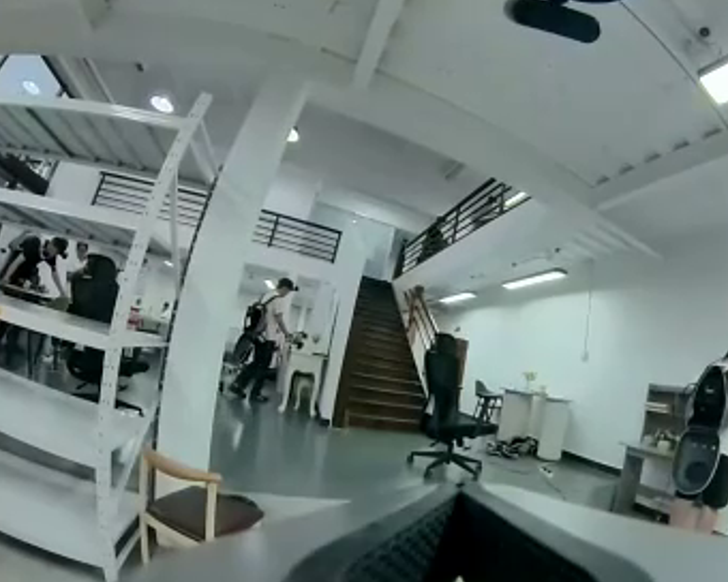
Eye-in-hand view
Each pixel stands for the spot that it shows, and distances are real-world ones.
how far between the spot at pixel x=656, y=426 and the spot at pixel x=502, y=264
2.69 m
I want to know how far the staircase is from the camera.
4.13 m
